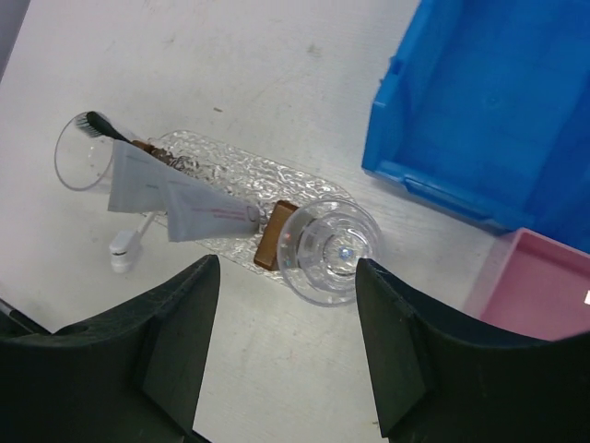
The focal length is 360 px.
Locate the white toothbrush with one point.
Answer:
(129, 245)

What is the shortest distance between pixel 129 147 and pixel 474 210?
26.6 centimetres

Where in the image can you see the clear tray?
[230, 166]

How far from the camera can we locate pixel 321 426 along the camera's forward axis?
0.35m

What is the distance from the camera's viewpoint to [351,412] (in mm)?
347

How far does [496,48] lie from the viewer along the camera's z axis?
33.9 cm

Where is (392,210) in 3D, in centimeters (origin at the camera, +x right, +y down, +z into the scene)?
(9.7, -0.9, 35.6)

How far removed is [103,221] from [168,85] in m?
0.19

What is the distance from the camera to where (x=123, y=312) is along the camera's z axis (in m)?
0.09

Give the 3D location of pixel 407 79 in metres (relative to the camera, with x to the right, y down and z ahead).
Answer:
(0.086, -0.106, 0.272)

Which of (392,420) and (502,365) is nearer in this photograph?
(502,365)

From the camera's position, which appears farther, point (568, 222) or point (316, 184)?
point (316, 184)

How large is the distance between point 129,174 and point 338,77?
0.24 m

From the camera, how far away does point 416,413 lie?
0.08 m

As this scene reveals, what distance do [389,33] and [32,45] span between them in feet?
1.74

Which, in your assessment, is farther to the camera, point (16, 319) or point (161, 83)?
point (16, 319)

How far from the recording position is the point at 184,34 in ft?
1.50

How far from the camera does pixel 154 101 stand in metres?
0.46

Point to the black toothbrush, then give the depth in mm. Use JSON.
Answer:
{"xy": [97, 122], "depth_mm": 238}

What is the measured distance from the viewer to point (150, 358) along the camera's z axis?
0.08 meters
